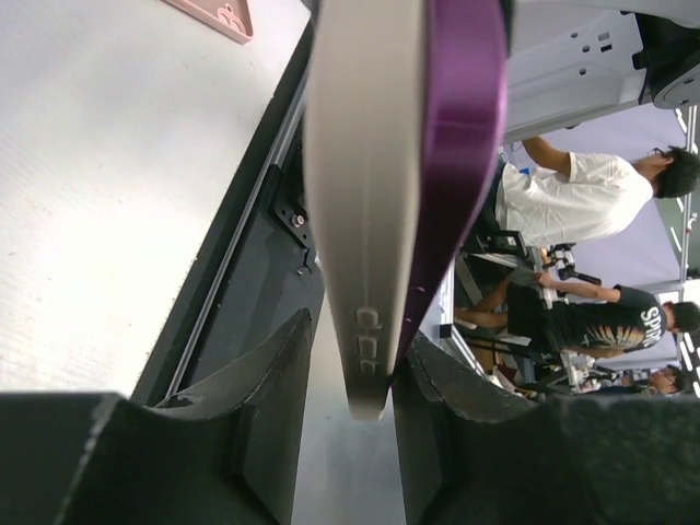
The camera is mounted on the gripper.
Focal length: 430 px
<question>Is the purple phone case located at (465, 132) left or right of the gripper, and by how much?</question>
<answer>Right 1.4 centimetres.</answer>
